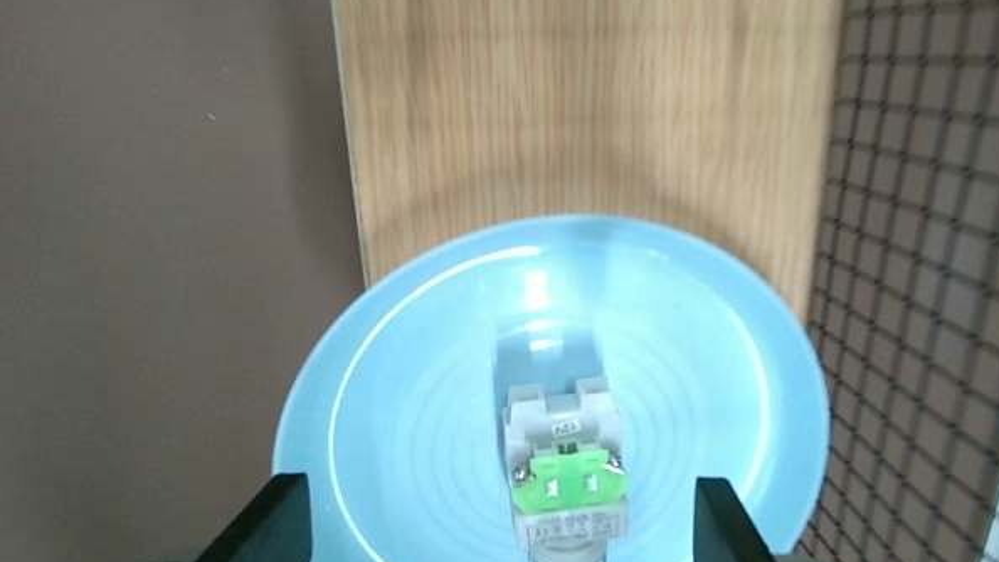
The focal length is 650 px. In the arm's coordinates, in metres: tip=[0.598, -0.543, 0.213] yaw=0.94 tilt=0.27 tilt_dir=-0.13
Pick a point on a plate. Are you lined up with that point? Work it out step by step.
Plate: at (708, 360)
Where the gripper would land: (489, 402)
Error right in the image ≈ 0.074 m
Error up in the image ≈ 0.011 m
Image right, in the arm's axes = (cos(yaw), sin(yaw)) = (cos(0.94), sin(0.94)) = (0.590, 0.808)
Image up, in the arm's axes = (-sin(yaw), cos(yaw)) = (-0.808, 0.590)
Move = error right · image right + error up · image up = 0.074 · (0.590, 0.808) + 0.011 · (-0.808, 0.590) = (0.035, 0.066) m
Target = tip + move = (0.598, -0.543) + (0.035, 0.066) = (0.633, -0.477) m
Length of the move = √(0.035² + 0.066²) = 0.075 m
Lined up (within 0.02 m)? 0.075 ≥ 0.02, so no
